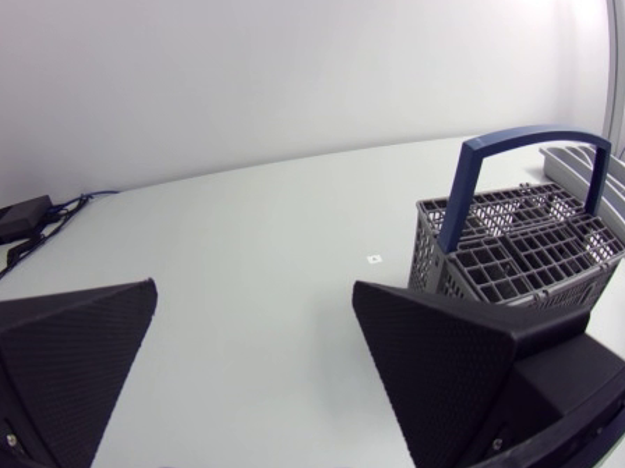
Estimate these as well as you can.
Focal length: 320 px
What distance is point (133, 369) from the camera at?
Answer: 28.7 centimeters
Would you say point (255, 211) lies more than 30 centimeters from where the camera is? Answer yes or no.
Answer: yes
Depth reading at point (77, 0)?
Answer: 38.0 centimeters
